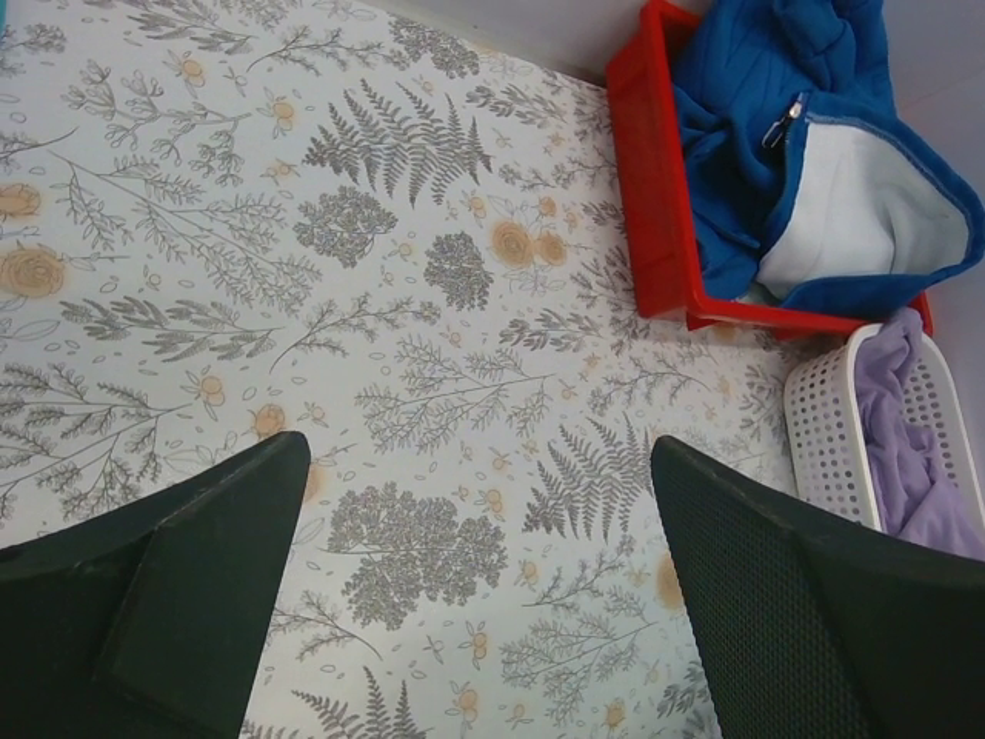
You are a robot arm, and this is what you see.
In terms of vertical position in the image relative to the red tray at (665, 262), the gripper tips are further down.
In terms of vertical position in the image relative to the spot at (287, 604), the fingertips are further up.
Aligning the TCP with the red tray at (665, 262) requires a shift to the right.
